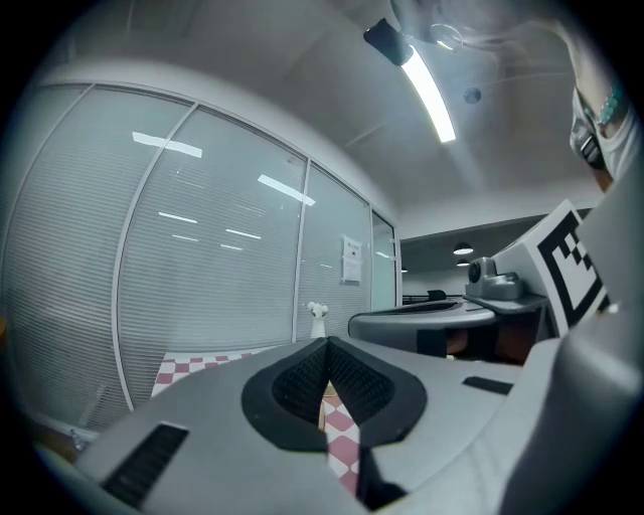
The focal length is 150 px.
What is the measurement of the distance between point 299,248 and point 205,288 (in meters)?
0.678

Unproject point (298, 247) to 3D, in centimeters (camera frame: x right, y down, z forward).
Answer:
(-19.8, -8.9, 114.1)

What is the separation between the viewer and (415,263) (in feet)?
14.015

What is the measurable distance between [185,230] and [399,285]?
9.147 ft

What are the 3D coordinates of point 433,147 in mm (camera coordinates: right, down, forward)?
(1656, -1717, 1705)

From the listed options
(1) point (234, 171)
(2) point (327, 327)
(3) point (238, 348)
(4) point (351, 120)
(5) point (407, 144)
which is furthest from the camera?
(5) point (407, 144)

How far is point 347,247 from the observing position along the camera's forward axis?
1.565 metres

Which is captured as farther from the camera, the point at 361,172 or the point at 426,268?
the point at 426,268

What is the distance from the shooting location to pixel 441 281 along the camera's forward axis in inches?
146.36

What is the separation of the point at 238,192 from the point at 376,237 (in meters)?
1.819

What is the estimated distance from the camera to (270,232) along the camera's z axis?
100.1 centimetres

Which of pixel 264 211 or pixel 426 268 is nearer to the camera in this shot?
pixel 264 211

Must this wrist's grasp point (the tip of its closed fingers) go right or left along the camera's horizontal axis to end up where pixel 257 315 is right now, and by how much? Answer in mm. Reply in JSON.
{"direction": "left", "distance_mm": 429}

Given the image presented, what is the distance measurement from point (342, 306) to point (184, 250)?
130.0 cm

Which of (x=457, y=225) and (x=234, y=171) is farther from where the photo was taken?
(x=457, y=225)

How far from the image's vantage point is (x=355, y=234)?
1698mm

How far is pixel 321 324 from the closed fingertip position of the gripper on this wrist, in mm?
826

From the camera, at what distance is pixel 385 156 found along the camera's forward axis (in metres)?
2.065

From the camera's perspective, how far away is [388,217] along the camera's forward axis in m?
2.430

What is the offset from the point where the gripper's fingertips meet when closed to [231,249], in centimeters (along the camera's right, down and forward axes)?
(-55.6, -11.1, 71.1)

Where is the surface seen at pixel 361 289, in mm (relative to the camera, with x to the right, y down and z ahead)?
(420, 333, 1668)

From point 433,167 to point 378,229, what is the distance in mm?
1561

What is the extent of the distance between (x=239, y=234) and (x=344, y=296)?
106.2 centimetres

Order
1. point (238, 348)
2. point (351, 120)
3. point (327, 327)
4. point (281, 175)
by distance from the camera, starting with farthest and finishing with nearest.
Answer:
1. point (351, 120)
2. point (327, 327)
3. point (281, 175)
4. point (238, 348)

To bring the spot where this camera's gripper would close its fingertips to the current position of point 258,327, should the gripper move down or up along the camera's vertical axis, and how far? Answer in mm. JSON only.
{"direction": "down", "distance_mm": 374}

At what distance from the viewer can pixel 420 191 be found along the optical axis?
8.149 feet

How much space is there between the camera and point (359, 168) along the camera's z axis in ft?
6.483
